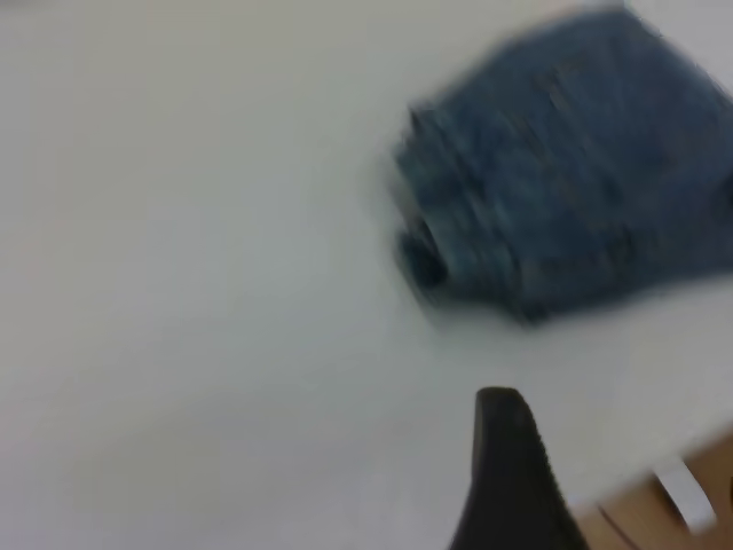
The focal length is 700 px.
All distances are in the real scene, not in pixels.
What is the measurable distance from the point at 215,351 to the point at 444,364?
14.8cm

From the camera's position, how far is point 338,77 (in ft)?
1.937

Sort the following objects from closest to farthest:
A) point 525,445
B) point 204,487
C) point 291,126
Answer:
1. point 525,445
2. point 204,487
3. point 291,126

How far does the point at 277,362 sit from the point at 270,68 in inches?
10.73

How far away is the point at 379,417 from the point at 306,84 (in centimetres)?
29.6

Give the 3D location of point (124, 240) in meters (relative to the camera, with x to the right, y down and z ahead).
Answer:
(-0.175, -0.031, 0.494)

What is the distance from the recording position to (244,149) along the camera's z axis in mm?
543

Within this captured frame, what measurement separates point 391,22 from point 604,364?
1.181 feet

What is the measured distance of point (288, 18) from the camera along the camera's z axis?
626 millimetres

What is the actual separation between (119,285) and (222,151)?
13.4cm

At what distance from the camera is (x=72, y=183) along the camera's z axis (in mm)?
516

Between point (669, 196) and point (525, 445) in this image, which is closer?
point (525, 445)

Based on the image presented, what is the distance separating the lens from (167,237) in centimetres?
49.7

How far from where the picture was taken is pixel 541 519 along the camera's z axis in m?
0.085

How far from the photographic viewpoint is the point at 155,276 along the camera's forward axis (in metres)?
0.480

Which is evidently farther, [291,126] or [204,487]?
[291,126]

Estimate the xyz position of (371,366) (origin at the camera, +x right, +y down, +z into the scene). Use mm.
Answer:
(-2, 53, 453)

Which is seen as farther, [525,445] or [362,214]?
[362,214]

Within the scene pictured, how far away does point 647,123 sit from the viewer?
1.741 ft

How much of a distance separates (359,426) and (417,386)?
0.150ft

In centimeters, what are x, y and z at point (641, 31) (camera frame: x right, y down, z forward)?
(21.9, -20.7, 58.2)

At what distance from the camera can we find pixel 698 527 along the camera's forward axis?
409mm

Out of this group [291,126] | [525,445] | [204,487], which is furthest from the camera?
[291,126]
